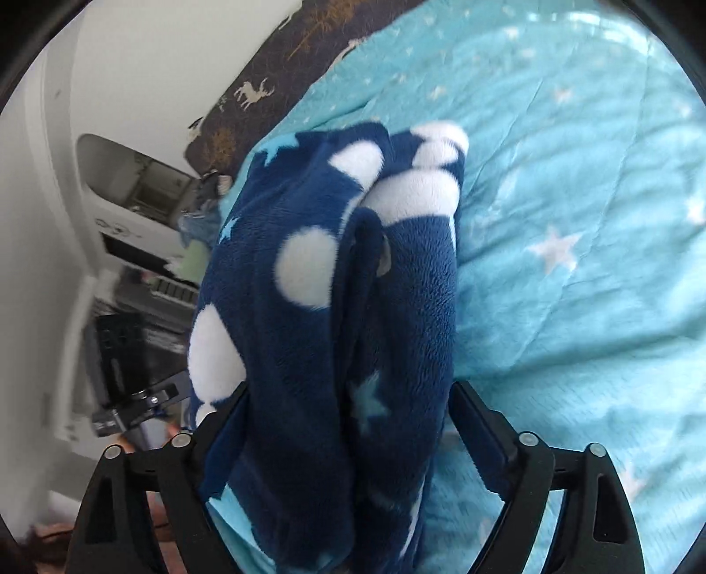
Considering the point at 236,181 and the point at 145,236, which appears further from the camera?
the point at 145,236

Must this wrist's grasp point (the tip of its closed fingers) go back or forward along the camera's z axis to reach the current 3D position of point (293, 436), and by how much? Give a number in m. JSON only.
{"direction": "back", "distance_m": 0.036}

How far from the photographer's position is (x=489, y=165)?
0.473 feet

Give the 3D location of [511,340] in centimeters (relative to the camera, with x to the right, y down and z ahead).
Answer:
(7.1, 1.4, 11.0)

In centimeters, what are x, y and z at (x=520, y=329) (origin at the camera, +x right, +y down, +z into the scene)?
(7.5, 0.9, 10.7)

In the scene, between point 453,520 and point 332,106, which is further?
point 332,106

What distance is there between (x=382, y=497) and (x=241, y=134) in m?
1.370

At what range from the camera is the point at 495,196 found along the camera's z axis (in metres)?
0.137

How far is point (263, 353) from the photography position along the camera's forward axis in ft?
0.326

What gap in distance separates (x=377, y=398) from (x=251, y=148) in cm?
122.5

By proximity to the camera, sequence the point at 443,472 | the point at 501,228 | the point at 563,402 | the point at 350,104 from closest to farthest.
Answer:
the point at 563,402
the point at 443,472
the point at 501,228
the point at 350,104

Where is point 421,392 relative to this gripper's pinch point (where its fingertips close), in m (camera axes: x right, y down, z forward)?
(0.023, -0.007, -0.035)

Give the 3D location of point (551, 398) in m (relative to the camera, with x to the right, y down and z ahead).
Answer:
(0.082, 0.037, 0.088)

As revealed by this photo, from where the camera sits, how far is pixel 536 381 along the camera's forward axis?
96 millimetres

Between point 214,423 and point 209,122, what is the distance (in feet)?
5.172

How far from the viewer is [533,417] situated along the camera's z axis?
91mm

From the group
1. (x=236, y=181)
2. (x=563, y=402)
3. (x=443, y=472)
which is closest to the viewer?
(x=563, y=402)

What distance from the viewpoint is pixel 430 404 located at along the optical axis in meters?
0.093

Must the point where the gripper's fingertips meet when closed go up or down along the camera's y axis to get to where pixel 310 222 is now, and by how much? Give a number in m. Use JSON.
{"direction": "up", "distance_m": 0.071}

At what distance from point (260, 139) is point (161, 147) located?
111.8 centimetres

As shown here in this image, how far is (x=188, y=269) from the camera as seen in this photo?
123.9 cm

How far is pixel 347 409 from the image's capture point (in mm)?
103

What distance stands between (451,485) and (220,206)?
4.322ft

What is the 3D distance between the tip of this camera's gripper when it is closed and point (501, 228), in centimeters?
11.3

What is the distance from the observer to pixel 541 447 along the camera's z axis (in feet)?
0.207

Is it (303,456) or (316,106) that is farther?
(316,106)

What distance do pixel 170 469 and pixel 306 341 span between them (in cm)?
6.5
